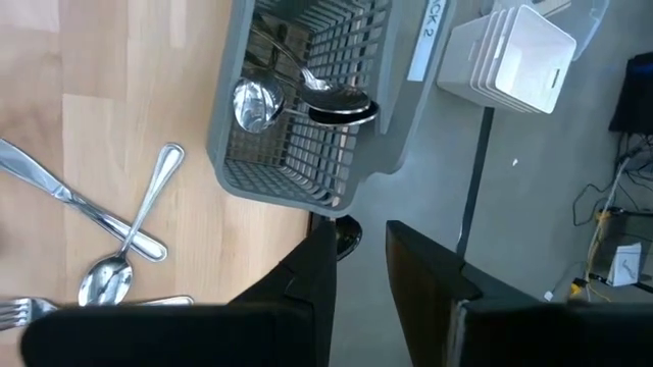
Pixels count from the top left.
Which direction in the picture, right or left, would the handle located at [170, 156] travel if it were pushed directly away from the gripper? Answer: Left.
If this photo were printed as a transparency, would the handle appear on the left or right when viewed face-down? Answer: Right.
